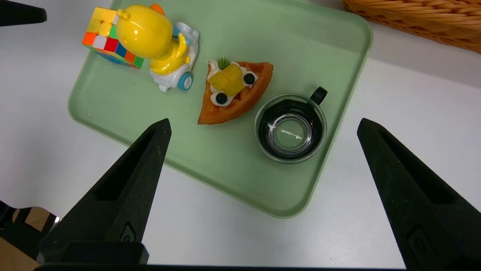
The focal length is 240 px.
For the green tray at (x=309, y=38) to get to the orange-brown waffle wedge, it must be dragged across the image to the left.
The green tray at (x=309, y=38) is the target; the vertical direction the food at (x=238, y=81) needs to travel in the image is up.
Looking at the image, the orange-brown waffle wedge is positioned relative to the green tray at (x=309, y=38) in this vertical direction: down.
